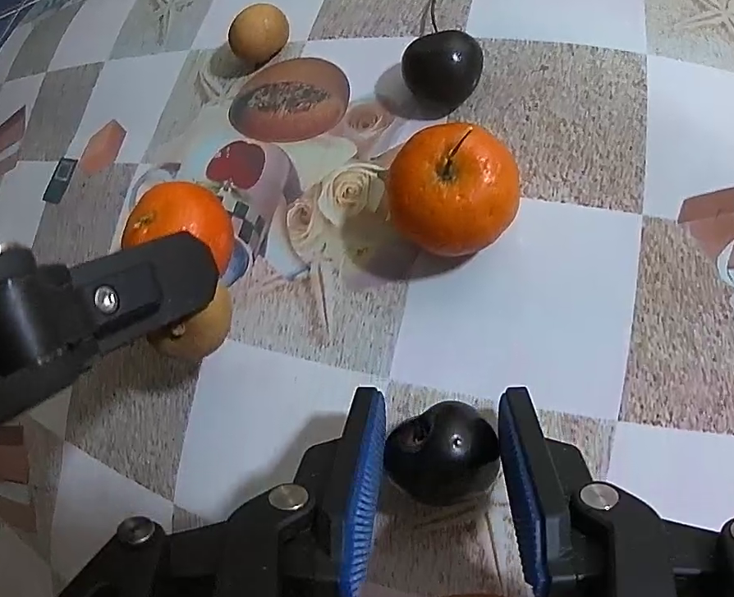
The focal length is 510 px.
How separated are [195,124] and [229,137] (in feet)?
0.074

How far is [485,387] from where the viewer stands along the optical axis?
13.7 cm

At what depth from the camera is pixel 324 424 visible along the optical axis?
15.0cm

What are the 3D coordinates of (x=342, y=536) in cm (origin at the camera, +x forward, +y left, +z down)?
(7.3, 0.5, 3.8)

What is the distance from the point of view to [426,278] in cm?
15.0

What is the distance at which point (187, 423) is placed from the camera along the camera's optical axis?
16.5cm

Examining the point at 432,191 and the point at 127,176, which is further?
the point at 127,176

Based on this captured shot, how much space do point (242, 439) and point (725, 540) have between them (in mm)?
138

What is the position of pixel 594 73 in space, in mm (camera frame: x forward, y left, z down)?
(145, -75, -76)

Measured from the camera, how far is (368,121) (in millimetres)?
171

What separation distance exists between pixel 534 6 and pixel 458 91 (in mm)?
55

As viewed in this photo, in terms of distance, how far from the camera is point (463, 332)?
0.469 feet

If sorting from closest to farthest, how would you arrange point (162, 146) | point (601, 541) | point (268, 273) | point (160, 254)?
1. point (601, 541)
2. point (160, 254)
3. point (268, 273)
4. point (162, 146)

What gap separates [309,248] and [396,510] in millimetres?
87

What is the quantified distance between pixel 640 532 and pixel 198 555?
7.1cm

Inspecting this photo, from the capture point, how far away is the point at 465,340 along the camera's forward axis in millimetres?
142

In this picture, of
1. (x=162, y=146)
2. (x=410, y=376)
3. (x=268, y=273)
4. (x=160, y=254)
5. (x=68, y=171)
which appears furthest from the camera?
(x=68, y=171)

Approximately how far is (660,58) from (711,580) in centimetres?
16.2

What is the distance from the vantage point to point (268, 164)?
0.179 metres

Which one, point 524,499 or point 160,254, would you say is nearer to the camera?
point 524,499

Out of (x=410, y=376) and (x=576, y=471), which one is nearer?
(x=576, y=471)

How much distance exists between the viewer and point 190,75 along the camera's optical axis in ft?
0.681

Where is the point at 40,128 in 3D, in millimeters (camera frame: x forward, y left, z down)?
(244, 200, -96)
